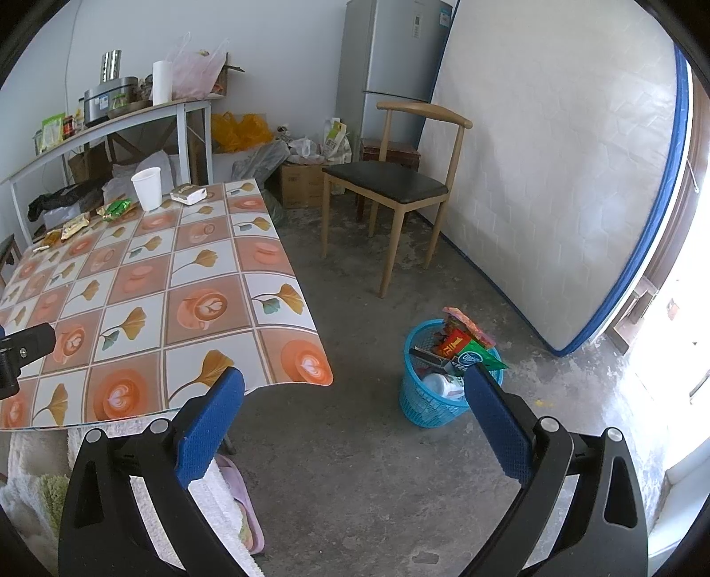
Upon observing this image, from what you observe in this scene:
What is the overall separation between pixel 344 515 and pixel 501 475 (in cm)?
43.5

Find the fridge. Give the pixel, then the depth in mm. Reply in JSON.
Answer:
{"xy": [390, 71], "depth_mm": 1318}

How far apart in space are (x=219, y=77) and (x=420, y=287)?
6.479 feet

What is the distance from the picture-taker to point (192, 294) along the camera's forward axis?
0.931 feet

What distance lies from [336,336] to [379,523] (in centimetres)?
59.3

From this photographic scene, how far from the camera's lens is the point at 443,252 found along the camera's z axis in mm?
1388

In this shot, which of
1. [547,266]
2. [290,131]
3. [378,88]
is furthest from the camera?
[290,131]

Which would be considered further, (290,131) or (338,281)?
(290,131)

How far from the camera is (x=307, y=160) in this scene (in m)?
1.460

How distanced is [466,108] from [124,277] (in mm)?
1628

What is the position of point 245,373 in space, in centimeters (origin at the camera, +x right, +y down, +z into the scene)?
(-9.2, 6.8, 21.7)

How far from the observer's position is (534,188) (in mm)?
896

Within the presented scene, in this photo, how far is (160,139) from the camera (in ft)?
4.437

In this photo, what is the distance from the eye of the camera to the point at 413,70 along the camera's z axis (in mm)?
1339

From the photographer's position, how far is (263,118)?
70.01 inches

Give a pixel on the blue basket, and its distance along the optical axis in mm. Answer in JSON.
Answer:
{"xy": [443, 390], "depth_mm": 540}

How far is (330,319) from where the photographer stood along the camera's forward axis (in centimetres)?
95.1

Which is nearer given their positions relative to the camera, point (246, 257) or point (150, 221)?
point (246, 257)

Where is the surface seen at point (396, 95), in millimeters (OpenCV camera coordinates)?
(293, -1311, 1449)
